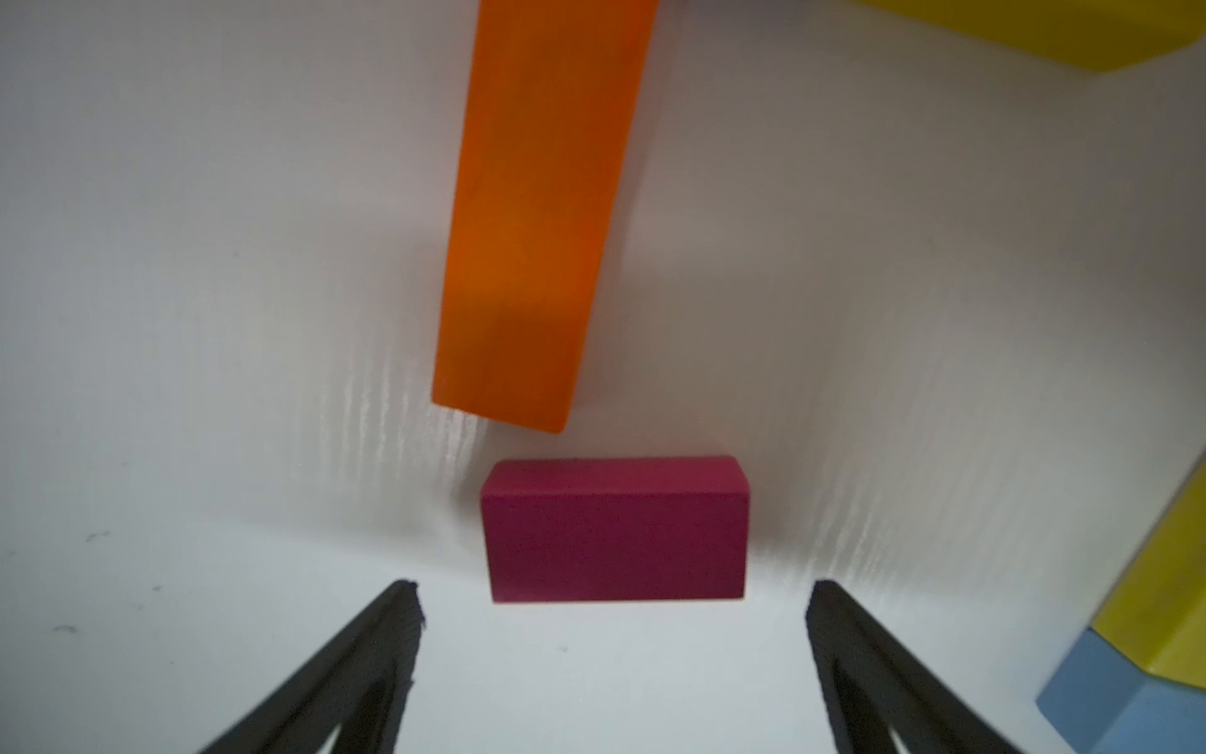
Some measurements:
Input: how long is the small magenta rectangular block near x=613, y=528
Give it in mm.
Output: roughly 60 millimeters
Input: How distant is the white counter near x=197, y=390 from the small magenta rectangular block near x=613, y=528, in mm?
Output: roughly 103 millimeters
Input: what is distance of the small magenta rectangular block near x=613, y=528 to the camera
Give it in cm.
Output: roughly 9.6 centimeters
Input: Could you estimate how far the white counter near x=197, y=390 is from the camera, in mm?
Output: roughly 100 millimeters
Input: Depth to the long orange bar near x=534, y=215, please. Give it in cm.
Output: roughly 8.2 centimeters
